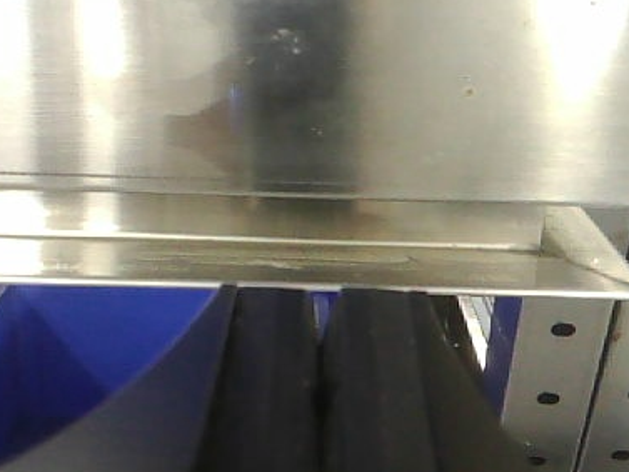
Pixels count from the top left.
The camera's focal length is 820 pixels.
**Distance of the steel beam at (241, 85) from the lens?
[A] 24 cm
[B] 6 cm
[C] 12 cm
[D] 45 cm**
A

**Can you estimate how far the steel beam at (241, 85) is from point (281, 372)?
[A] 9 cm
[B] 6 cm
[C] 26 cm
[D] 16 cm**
D

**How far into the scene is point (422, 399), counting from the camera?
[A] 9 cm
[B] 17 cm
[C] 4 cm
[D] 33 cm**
A

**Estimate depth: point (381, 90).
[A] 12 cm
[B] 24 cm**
B

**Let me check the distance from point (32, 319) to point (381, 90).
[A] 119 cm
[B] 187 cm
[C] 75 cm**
C

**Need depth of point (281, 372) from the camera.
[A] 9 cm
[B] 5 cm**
A

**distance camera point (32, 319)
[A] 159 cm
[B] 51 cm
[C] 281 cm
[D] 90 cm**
D

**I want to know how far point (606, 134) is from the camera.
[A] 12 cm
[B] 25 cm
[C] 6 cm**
B

